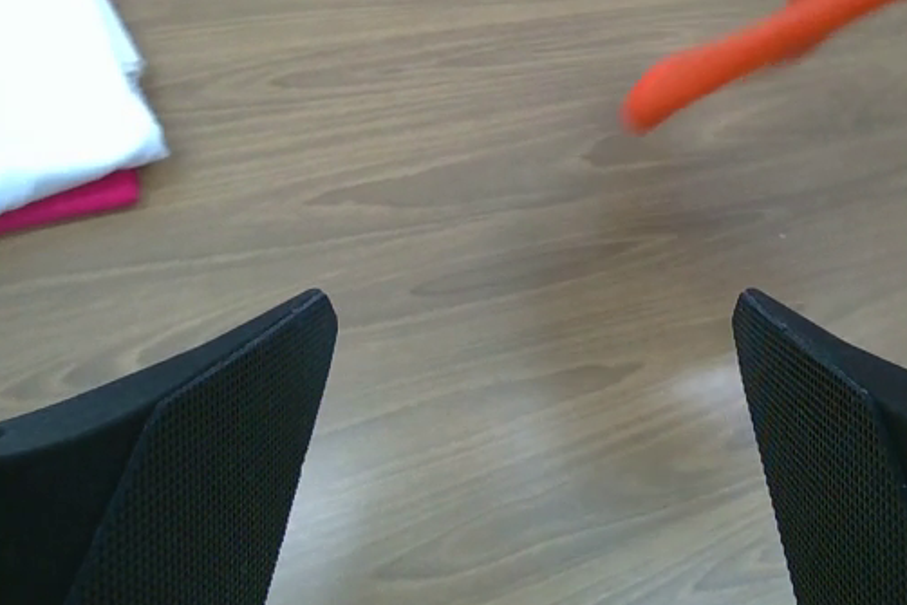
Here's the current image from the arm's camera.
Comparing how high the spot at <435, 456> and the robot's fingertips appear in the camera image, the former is lower.
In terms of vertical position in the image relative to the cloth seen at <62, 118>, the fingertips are further down.
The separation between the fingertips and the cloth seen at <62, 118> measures 36 centimeters.
